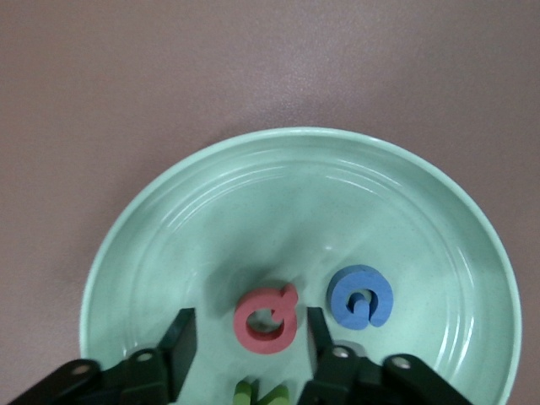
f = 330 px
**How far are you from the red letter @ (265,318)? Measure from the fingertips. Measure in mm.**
Around 9 mm.

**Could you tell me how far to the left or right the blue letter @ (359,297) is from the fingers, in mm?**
Right by 55 mm.

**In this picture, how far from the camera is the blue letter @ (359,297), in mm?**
Around 163 mm.

